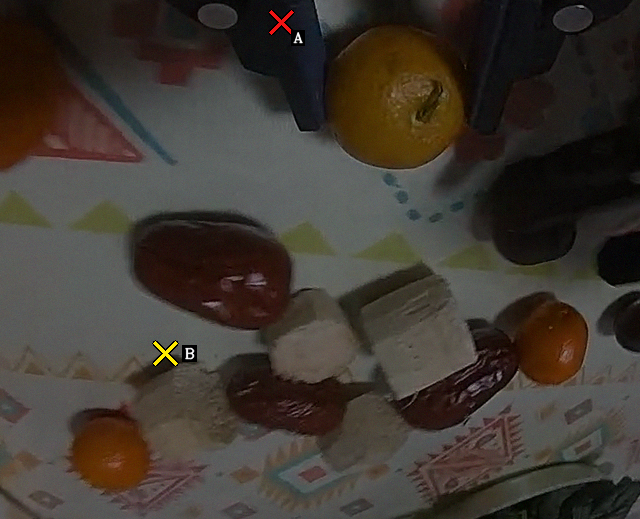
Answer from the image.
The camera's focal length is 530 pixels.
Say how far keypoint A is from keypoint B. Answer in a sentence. In the real scene, keypoint A and keypoint B are separated by 13.7cm, point to point.
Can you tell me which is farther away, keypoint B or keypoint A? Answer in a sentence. Comparing how far keypoint B and keypoint A are from the camera, the farther is keypoint B.
